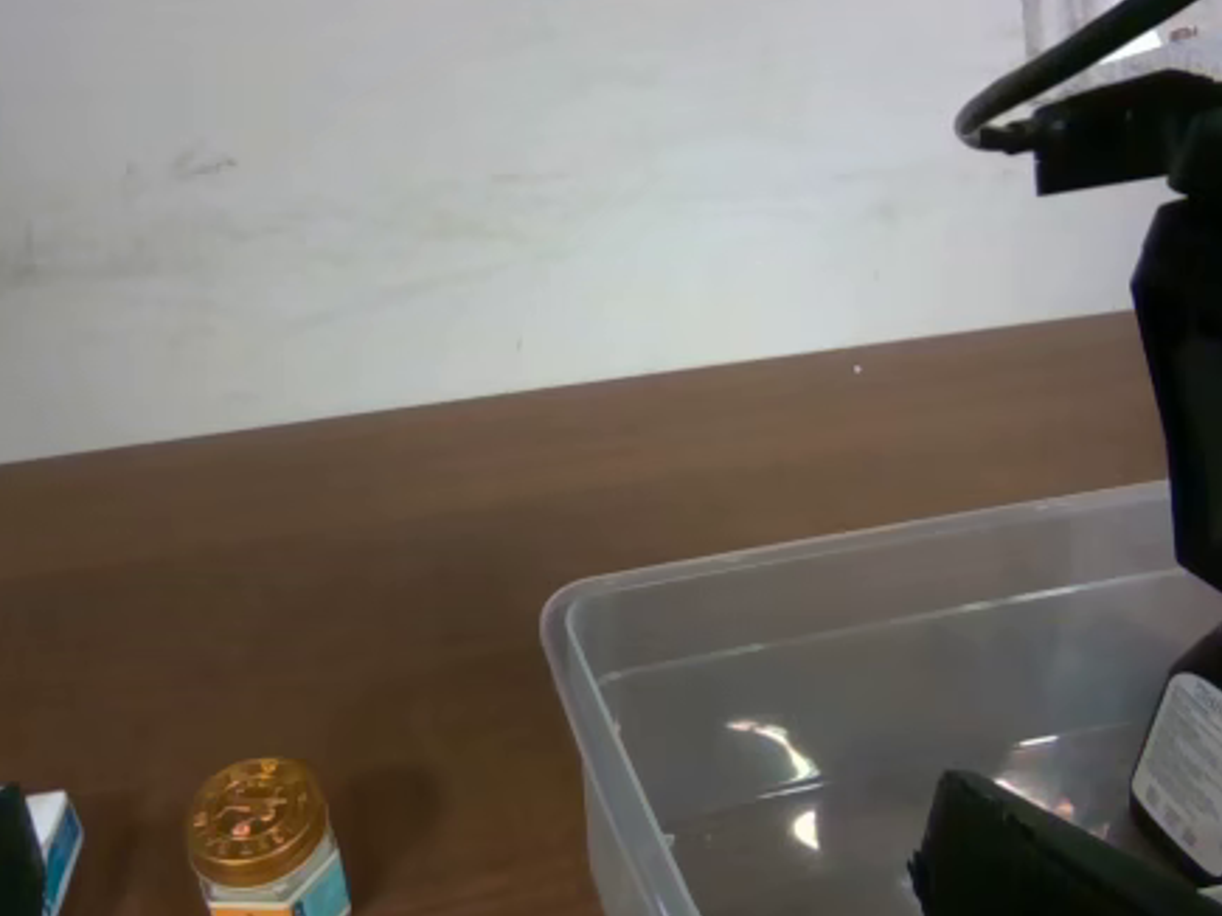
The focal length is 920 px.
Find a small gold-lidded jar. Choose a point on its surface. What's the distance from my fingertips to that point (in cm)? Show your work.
Where the fingertips would meet: pixel (480, 825), depth ≈ 9.5 cm
Small gold-lidded jar: pixel (265, 852), depth ≈ 24.6 cm
Forward = object depth - fingertip depth = 24.6 - 9.5 = 15.1 cm
Right of the fingertips ≈ -6.0 cm
Down from the fingertips ≈ 6.1 cm
Distance = √(forward² + right² + down²) = √(15.1² + (-6.0)² + 6.1²) = 17.4 cm
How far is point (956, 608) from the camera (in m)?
0.286
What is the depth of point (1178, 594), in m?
0.301
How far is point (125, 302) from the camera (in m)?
0.564
